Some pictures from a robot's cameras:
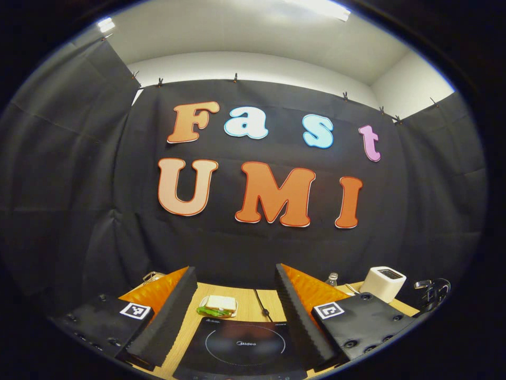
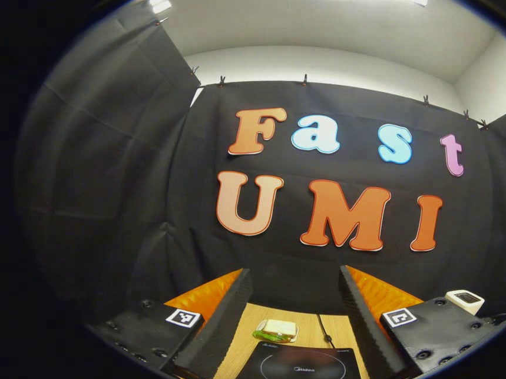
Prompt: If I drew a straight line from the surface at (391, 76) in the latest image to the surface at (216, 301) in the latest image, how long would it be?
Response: 256.6 centimetres.

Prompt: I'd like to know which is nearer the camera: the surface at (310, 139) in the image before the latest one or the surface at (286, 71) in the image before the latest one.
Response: The surface at (310, 139) in the image before the latest one.

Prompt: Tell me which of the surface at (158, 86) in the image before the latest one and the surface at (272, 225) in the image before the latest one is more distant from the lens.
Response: The surface at (158, 86) in the image before the latest one.

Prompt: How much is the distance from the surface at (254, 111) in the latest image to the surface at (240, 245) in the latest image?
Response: 77.2 centimetres.

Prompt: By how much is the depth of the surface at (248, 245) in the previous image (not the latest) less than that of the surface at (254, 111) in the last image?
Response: 20.0 centimetres.

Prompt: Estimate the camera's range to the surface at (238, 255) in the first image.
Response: 73.8 centimetres.

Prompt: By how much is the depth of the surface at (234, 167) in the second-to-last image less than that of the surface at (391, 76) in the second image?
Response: 57.3 centimetres.

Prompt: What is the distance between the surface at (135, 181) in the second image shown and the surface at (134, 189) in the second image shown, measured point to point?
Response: 3.4 centimetres.

